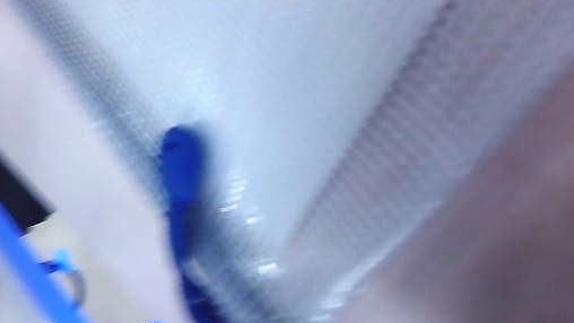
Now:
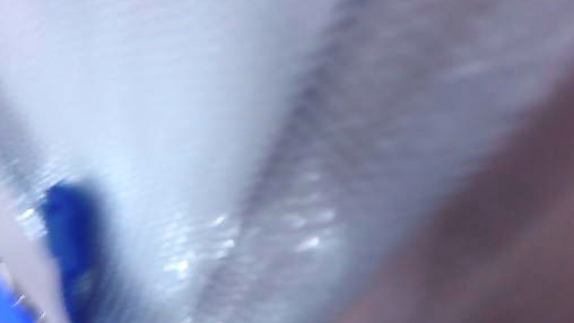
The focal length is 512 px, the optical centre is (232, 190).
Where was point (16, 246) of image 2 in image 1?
[69, 189]
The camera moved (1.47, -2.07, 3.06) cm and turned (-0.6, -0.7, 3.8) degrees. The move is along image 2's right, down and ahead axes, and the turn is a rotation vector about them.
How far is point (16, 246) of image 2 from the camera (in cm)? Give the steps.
In image 1: (69, 189)
Lens distortion: small
Corrected for the turn = (69, 189) rotated by (0.6, 0.7, -3.8) degrees = (76, 194)
Parallax in x = 76 - 16 = 60 px
Pixels from centre = 76 - 232 = -156 px
Depth = (focal length * move right - pixels from centre * move ahead) / parallax = (512 * 1.47 - (-156) * 3.06) / 60 = (752.64 - (-477.36)) / 60 = 1230 / 60 = 20.5 cm
